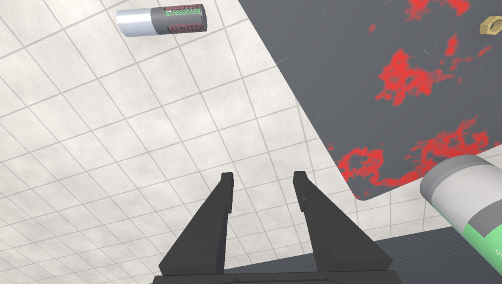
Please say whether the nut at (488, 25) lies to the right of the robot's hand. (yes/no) yes
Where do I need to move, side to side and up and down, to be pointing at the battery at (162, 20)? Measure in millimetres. 59 left, 98 up
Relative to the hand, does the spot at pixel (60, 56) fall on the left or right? left
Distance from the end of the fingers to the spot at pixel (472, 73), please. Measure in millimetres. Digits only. 164
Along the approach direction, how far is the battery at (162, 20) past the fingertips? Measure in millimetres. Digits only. 23
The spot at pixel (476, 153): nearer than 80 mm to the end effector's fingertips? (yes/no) no
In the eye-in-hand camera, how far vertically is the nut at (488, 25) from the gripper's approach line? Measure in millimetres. 95 up
